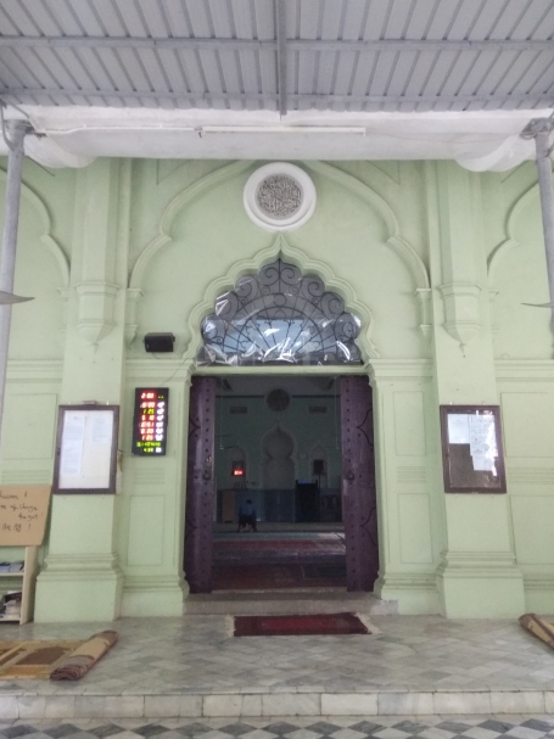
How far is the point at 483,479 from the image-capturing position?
18.9 ft

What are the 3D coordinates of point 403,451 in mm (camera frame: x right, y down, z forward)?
(1202, 771, 6057)

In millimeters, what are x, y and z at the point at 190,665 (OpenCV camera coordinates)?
(-575, 1969, 4333)

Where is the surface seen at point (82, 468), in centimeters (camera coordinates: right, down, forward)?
(-175, 88, 579)

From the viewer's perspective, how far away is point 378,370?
617cm

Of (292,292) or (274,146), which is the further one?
(292,292)

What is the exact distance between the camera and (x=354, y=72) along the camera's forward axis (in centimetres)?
425

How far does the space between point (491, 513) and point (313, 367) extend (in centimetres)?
214

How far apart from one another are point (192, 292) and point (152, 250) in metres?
0.57

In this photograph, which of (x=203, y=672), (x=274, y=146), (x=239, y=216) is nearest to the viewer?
(x=203, y=672)

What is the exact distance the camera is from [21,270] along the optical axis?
249 inches

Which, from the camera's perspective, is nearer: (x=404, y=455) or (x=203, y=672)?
(x=203, y=672)

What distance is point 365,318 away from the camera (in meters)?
6.24

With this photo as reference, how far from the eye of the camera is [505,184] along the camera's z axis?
6477 mm

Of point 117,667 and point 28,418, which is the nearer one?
point 117,667

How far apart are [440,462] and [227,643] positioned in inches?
96.0

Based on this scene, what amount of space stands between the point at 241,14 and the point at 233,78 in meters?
0.64

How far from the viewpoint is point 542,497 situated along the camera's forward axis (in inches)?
235

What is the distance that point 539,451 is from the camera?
6028mm

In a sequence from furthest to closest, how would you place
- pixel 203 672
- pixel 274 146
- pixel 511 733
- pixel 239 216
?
pixel 239 216, pixel 274 146, pixel 203 672, pixel 511 733

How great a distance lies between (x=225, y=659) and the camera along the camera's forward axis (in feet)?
14.7

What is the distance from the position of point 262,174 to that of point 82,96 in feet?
7.18

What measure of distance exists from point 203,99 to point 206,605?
430cm
